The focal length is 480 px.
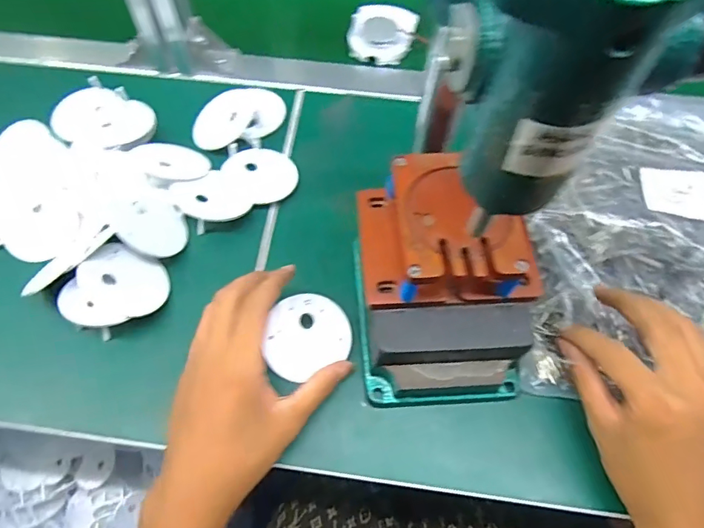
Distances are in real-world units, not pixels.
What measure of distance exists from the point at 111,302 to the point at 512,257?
27.6cm

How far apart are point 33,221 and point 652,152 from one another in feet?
1.634

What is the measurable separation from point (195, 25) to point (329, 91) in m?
0.137

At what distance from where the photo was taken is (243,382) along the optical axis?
0.940ft

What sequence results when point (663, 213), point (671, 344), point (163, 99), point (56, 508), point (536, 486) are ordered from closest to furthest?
point (671, 344) < point (536, 486) < point (663, 213) < point (163, 99) < point (56, 508)

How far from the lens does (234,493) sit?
26.9 centimetres

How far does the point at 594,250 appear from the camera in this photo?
1.213ft

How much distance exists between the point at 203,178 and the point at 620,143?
0.341 m

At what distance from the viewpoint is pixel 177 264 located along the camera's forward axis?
38.3 centimetres

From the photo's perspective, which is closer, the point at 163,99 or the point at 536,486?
the point at 536,486

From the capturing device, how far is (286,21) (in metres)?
0.903

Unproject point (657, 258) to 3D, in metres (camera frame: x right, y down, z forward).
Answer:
(0.220, -0.003, 0.360)

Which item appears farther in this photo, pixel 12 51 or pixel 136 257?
pixel 12 51

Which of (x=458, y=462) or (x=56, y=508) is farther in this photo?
(x=56, y=508)

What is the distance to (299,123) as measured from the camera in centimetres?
45.6

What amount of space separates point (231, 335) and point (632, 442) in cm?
24.5

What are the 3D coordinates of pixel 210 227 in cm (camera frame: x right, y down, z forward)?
(-11.8, -2.9, 40.0)

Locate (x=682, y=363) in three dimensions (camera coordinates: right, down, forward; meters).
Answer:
(0.192, 0.058, 0.286)

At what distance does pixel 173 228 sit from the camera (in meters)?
0.385

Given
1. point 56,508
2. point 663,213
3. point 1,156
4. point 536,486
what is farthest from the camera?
point 56,508

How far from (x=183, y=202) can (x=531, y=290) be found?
0.884 feet

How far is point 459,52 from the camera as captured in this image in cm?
17.9

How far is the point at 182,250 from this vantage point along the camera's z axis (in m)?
0.388
